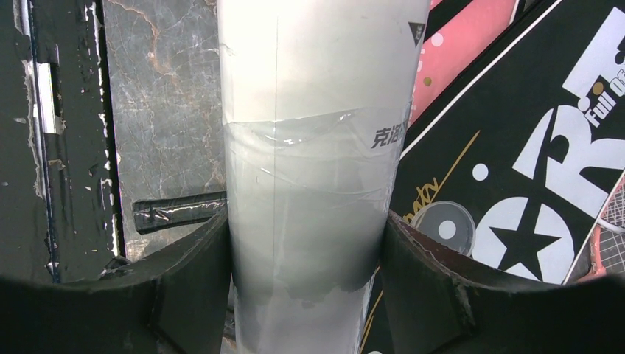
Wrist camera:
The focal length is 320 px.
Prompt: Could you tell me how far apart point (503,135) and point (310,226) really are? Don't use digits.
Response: twenty-seven centimetres

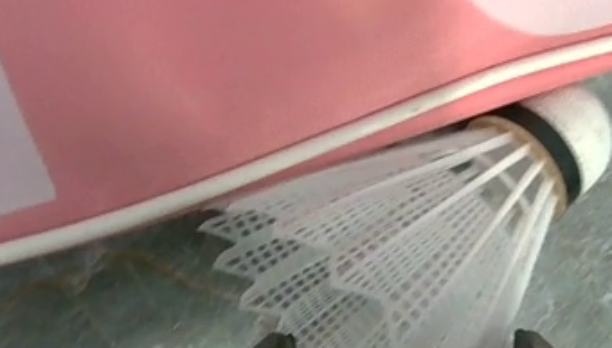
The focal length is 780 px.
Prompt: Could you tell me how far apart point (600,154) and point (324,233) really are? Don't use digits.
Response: six centimetres

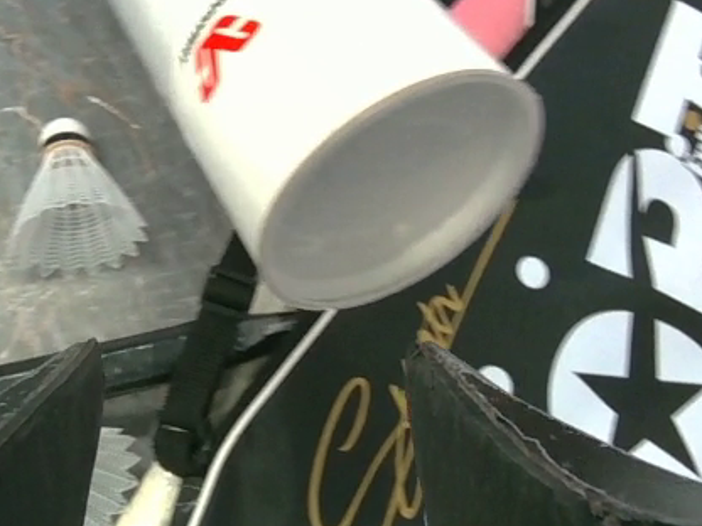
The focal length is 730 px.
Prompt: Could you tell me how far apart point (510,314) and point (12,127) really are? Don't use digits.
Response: twenty-eight centimetres

